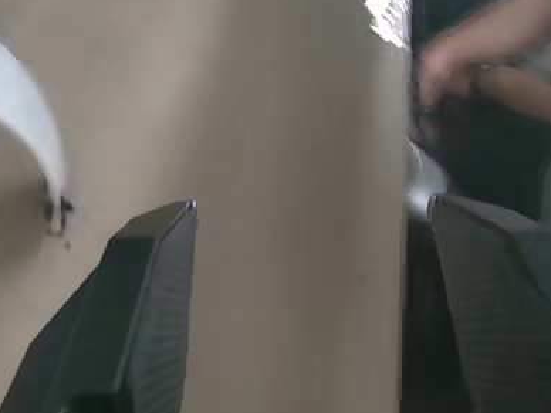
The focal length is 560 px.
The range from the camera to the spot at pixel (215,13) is 0.241 metres.
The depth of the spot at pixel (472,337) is 0.087 metres.
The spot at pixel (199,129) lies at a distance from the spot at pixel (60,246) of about 0.072 metres.
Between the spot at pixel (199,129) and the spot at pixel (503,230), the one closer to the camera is the spot at pixel (503,230).
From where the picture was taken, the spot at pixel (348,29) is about 0.284 metres away.
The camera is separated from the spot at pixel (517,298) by 0.071 metres.
